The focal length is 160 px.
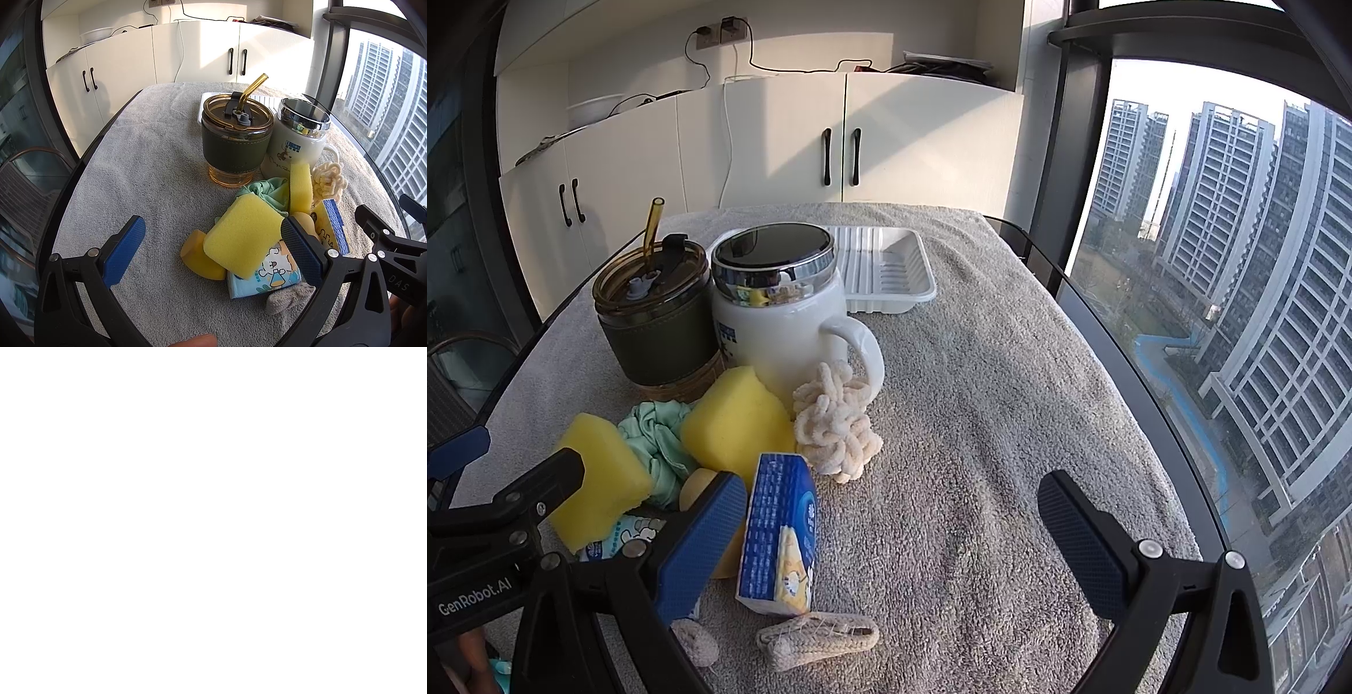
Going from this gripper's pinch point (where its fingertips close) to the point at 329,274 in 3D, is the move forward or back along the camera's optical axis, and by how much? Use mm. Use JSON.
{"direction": "back", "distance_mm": 83}

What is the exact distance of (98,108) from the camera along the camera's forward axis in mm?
649

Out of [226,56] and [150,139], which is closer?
[150,139]

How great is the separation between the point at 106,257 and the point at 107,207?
17.1 cm

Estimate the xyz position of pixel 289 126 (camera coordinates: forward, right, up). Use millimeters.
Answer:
(174, 91, 53)

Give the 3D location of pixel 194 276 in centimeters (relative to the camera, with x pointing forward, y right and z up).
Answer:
(14.6, -1.8, -11.0)

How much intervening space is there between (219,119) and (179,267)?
0.160 m

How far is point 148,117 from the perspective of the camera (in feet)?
1.216

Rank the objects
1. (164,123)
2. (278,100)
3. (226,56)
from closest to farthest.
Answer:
(164,123)
(278,100)
(226,56)

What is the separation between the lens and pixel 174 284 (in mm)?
139

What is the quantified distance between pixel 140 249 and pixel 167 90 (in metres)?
0.518

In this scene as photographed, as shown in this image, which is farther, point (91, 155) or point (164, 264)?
point (91, 155)

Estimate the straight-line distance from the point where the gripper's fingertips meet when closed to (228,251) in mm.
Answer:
33

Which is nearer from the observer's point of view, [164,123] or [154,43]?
[164,123]

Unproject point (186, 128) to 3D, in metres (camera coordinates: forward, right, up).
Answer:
(0.334, -0.054, 0.091)

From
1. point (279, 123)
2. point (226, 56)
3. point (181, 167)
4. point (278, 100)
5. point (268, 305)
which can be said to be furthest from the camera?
point (226, 56)

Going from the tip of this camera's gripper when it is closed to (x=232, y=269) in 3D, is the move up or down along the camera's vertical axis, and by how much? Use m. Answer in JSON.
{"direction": "down", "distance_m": 0.042}

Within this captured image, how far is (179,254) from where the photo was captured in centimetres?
16.5

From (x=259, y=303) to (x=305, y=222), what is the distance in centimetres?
9.9

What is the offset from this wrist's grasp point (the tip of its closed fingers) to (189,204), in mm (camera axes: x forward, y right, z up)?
(79, -29, -8)

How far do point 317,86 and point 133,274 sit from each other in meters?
0.962

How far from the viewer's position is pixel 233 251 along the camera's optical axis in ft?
0.381

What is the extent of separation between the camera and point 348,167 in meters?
0.272

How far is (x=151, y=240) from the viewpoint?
172 mm

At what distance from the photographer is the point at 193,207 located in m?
0.207

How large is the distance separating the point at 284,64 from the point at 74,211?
868 millimetres

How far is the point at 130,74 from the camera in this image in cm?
56.0
